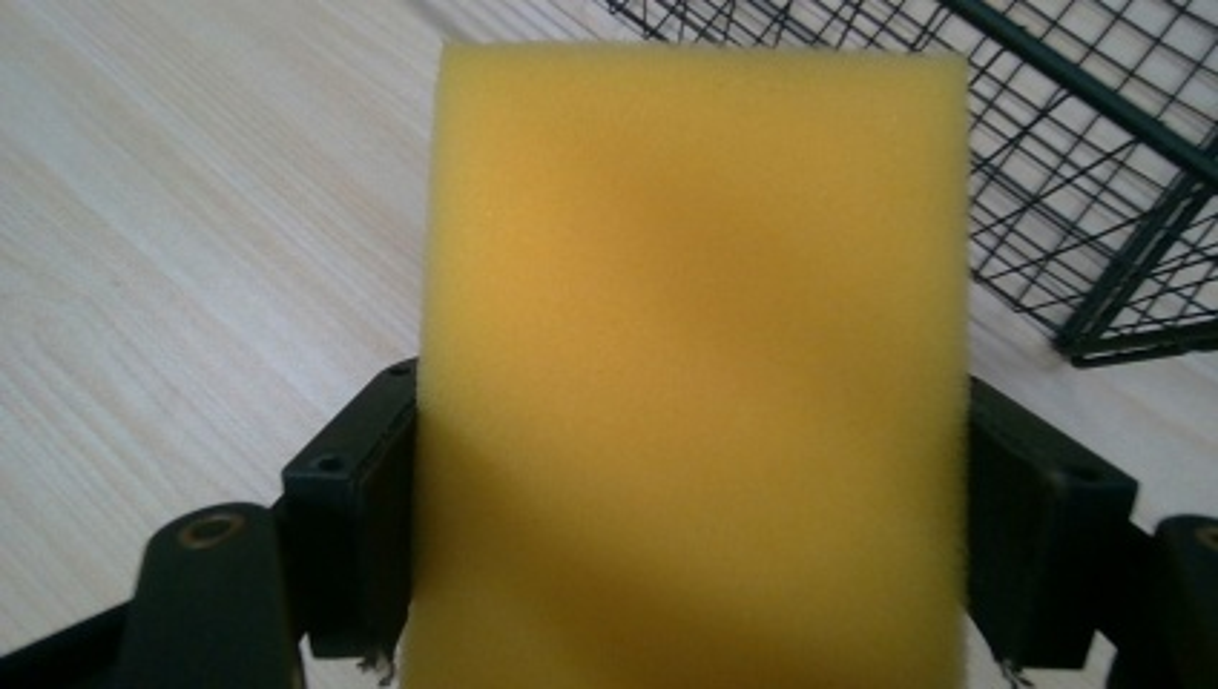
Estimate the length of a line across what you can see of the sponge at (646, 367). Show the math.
Physical span ~ 6.7 cm
Edge pixels: (421, 365), (964, 370)
Apparent span = sqrt((964 - 421)**2 + (370 - 365)**2) = 543 px
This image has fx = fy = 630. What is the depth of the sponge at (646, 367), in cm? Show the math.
Depth = focal length * physical span / apparent span = 630 * 6.7 / 543 = 7.8 cm
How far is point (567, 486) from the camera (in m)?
0.07
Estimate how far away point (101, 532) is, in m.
0.17
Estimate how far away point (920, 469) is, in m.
0.07
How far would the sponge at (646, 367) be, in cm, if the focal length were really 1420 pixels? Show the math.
Depth = focal length * physical span / apparent span = 1420 * 6.7 / 543 = 17.5 cm
